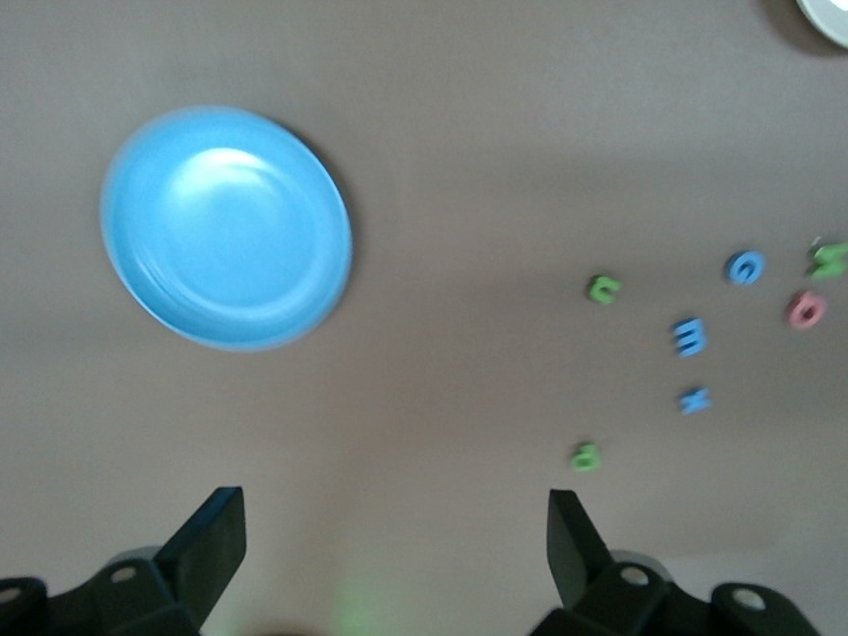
Relative to the gripper, how far over to the left or right is the sky blue plate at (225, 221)? 6.5 inches to the left
how much up/down does the arm need to go, in the tool frame, to face the sky blue plate straight on 4.9 inches up
How far must I push the gripper forward so the fingertips line up with the sky blue plate? 11.3 inches
